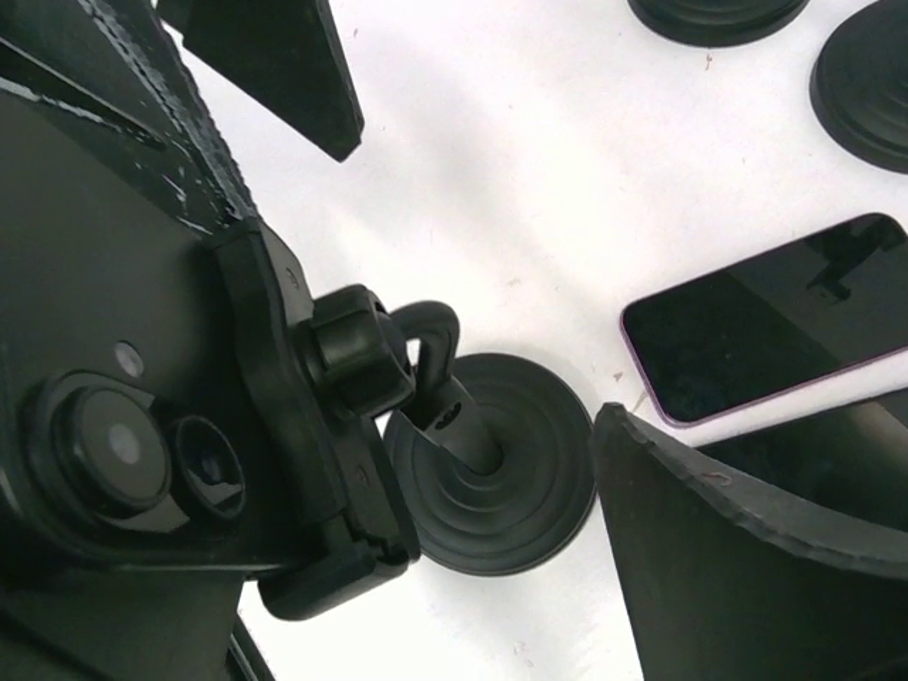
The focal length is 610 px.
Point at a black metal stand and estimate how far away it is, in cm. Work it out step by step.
Pixel: (512, 467)
Edge pixels: (482, 355), (499, 575)
Apparent size = sqrt((499 - 482)^2 + (575 - 355)^2) = 221 px
Physical size ≈ 11.2 cm
Distance from the camera = focal length * physical size / apparent size = 610 * 11.2 / 221 = 30.9 cm
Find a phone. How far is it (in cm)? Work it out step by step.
Pixel: (839, 298)
Edge pixels: (765, 253), (813, 380)
Apparent size = sqrt((813 - 765)^2 + (380 - 253)^2) = 136 px
Physical size ≈ 7.0 cm
Distance from the camera = focal length * physical size / apparent size = 610 * 7.0 / 136 = 31.4 cm
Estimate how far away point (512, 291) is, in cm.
34.7
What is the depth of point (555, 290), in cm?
34.2
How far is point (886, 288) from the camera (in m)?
0.299
